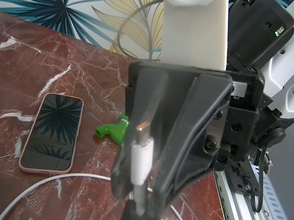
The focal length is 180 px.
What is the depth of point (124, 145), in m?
0.084
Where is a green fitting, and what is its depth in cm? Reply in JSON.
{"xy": [112, 130], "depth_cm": 33.7}
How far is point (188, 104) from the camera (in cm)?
9.8
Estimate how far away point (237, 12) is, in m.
0.170
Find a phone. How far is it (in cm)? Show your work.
Location: (52, 136)
Opposite edges: (30, 130), (76, 139)
Size in the image = sqrt((76 - 30)**2 + (139 - 130)**2) = 47 px
True size ~ 7.5 cm
Depth = focal length * true size / size in the image = 180 * 7.5 / 47 = 28.7 cm
